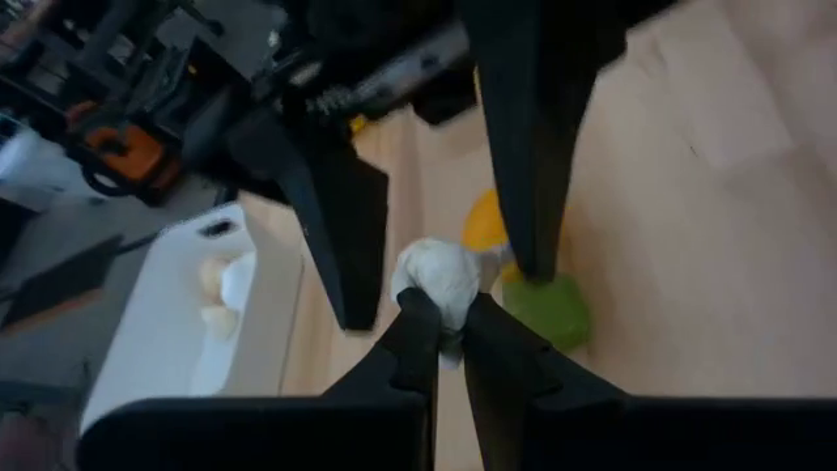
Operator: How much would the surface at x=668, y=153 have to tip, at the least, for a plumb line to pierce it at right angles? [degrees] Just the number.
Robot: 0
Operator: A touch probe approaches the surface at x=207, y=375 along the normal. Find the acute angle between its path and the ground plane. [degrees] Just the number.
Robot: 85
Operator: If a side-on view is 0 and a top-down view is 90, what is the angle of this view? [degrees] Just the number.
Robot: 46
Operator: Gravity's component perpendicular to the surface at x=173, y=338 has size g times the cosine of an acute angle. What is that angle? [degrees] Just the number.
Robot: 87
